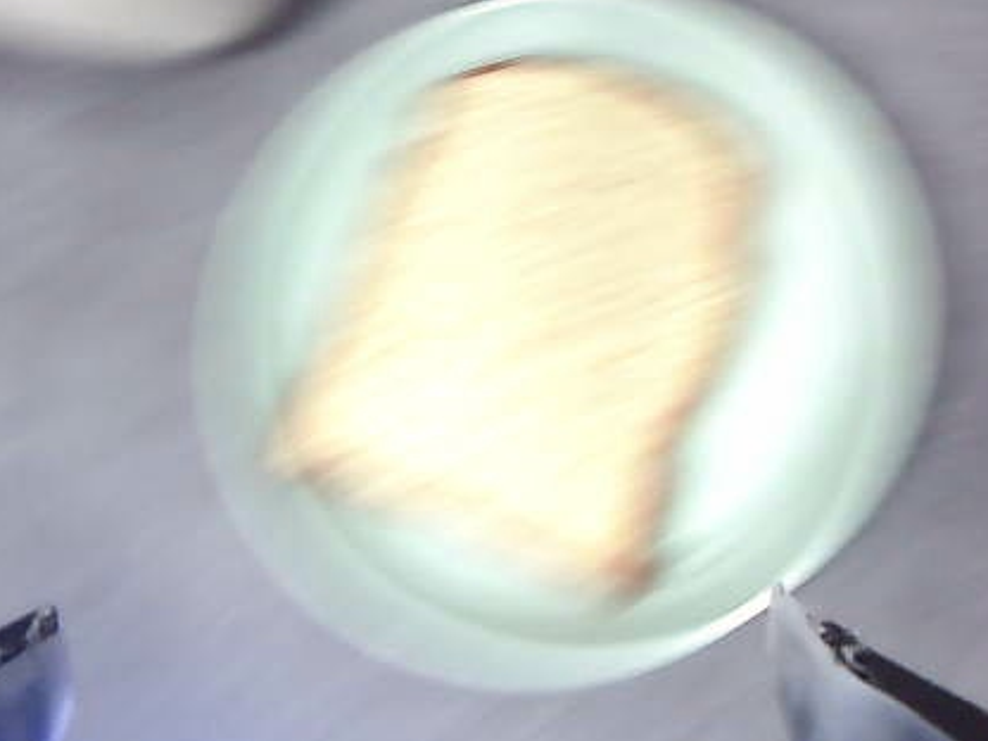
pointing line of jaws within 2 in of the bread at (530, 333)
Yep
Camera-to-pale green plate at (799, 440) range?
11.5 in
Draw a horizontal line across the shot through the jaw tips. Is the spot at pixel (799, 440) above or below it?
Above
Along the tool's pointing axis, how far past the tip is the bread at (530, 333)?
7.0 in
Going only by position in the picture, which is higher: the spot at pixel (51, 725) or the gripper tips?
The gripper tips
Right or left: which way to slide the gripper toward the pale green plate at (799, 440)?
Right
